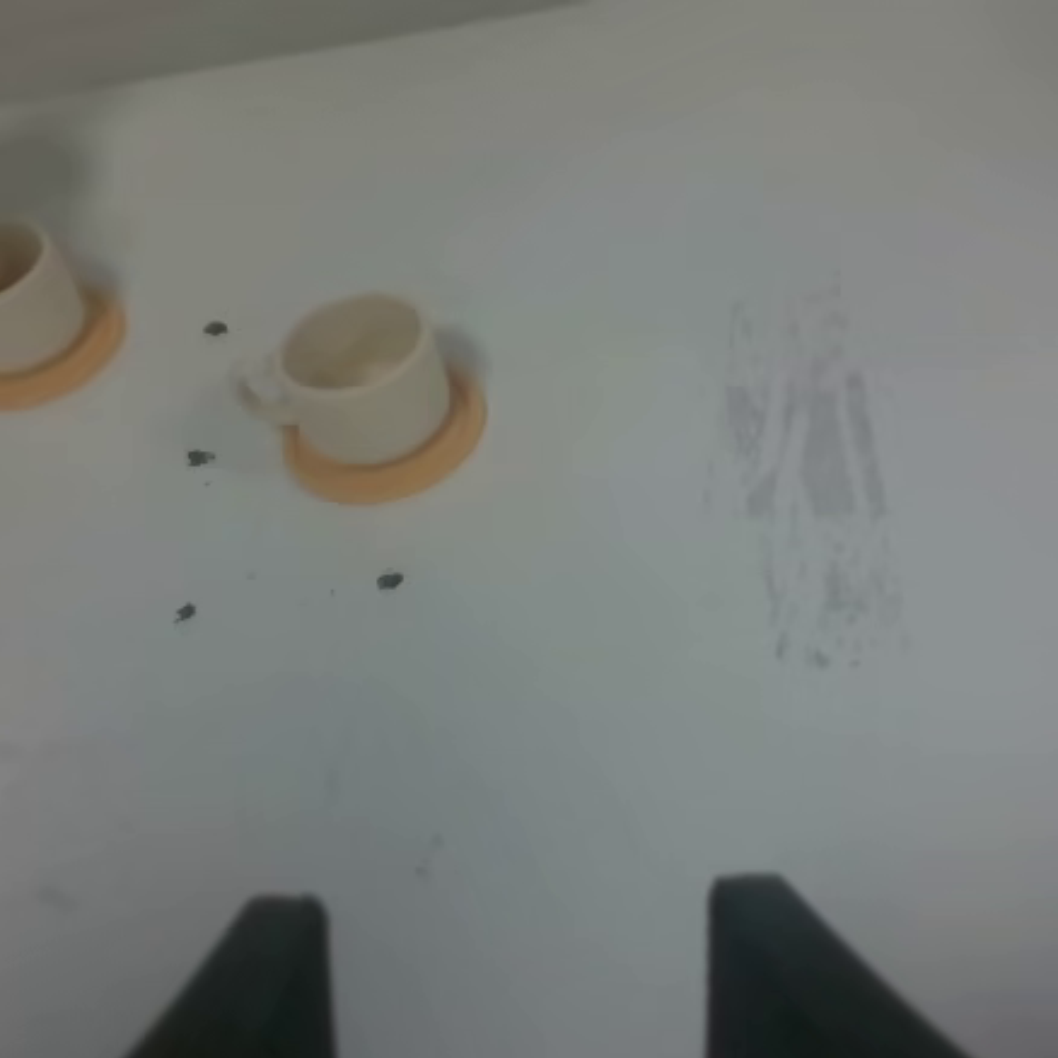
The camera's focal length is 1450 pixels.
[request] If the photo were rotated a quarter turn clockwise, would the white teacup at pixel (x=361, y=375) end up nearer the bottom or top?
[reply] Top
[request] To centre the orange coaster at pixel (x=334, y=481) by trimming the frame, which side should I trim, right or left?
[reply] Right
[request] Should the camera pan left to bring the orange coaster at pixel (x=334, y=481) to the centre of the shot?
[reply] Yes
